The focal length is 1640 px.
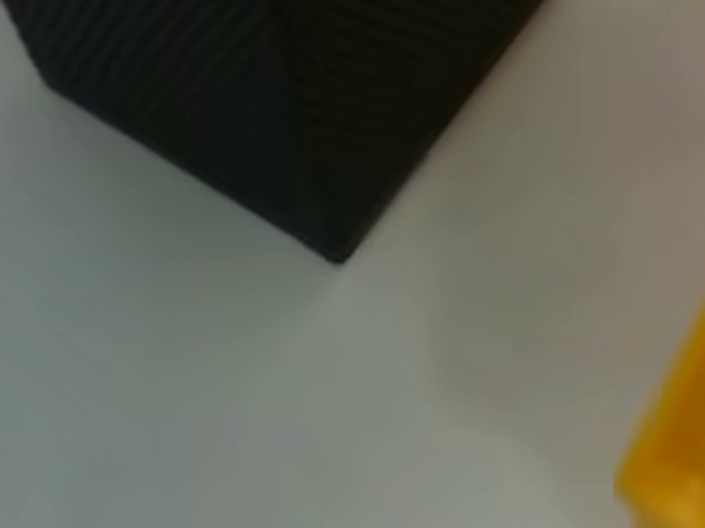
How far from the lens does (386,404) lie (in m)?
0.28

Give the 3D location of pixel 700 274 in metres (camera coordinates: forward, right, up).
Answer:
(0.283, 0.060, -0.002)

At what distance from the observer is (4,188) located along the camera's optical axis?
0.30 m

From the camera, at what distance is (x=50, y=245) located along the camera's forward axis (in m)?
0.30

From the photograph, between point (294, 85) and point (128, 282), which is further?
point (128, 282)

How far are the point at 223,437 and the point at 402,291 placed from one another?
0.133ft

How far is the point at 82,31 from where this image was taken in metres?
0.27

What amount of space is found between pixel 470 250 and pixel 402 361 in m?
0.02

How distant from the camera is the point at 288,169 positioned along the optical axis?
0.868ft

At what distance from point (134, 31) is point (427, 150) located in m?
0.06

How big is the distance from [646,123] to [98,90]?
0.10 meters

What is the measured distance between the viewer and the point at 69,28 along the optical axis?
0.907 ft

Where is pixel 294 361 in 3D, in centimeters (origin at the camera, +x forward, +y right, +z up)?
(28.2, -1.0, -1.7)

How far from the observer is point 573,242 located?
287mm

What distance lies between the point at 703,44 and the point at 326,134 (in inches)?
3.30

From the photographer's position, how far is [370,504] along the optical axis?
26.9cm

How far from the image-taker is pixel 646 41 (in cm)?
30.3

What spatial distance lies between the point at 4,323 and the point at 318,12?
0.09m

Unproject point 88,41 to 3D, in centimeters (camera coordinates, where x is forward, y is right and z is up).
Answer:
(27.6, -4.4, 3.7)

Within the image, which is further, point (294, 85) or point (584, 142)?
point (584, 142)
